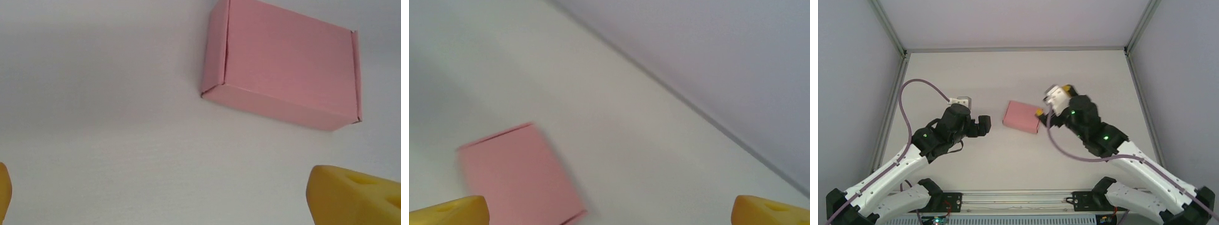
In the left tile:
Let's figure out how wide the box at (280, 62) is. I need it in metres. I'd say 0.106 metres.
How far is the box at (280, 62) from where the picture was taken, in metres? I'd say 0.268 metres.
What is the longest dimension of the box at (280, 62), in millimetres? 152 millimetres, roughly.
